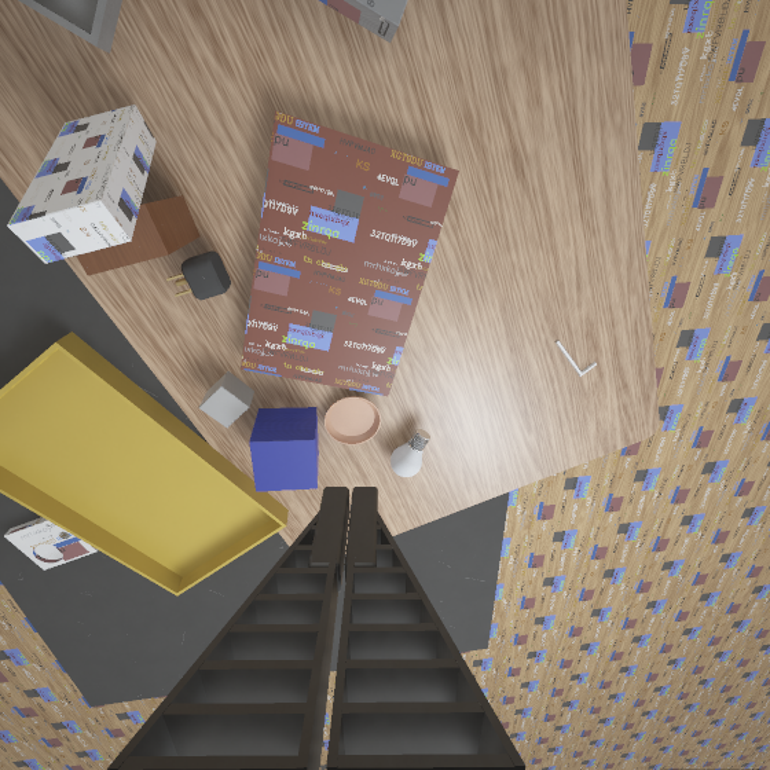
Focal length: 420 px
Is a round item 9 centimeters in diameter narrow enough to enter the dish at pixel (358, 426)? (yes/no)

No.

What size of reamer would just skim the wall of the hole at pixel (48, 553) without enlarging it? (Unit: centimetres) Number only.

3

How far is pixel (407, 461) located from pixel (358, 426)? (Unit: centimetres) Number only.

6

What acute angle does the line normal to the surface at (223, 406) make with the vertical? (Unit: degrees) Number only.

0

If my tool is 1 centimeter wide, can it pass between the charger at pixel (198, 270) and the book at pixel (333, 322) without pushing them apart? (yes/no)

Yes.

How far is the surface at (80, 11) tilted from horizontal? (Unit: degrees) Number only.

0

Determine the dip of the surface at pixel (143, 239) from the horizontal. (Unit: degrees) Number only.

0

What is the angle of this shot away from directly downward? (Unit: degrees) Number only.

29

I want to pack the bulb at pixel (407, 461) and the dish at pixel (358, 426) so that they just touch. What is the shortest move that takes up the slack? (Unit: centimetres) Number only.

3

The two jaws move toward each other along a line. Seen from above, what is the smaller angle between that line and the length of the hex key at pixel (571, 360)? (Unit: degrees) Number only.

49

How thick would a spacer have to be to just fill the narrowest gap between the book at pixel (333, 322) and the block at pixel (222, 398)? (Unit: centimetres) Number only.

2

